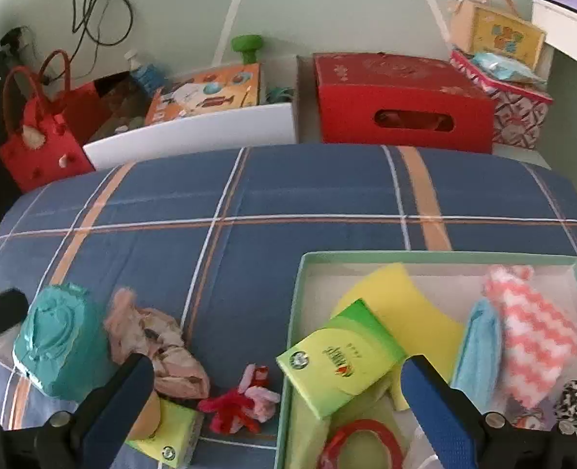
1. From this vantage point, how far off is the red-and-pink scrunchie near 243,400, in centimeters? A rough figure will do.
18 centimeters
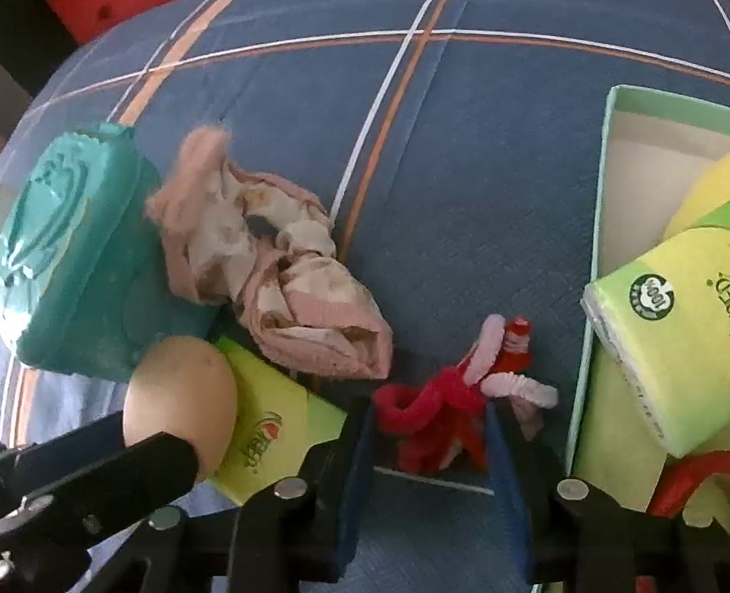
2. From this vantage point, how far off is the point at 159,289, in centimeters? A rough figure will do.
13 centimeters
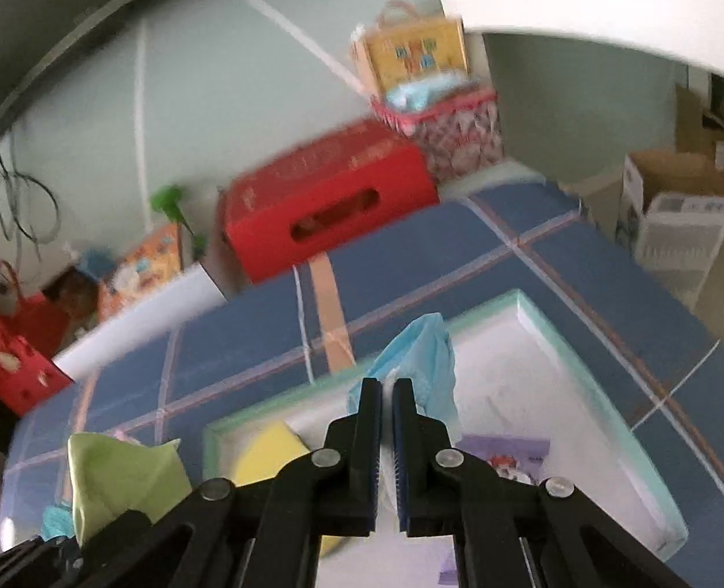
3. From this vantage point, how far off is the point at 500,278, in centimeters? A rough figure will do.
33 centimeters
